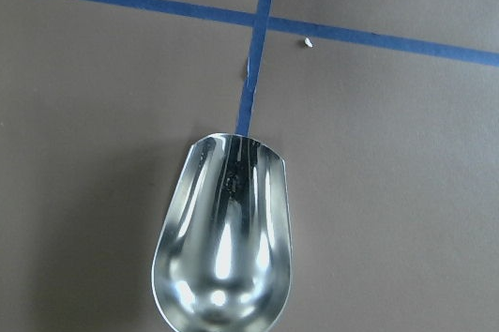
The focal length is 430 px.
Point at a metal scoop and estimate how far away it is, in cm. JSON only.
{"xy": [221, 262], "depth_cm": 31.2}
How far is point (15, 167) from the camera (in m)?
0.337
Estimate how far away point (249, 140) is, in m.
0.325
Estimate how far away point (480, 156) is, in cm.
33.2
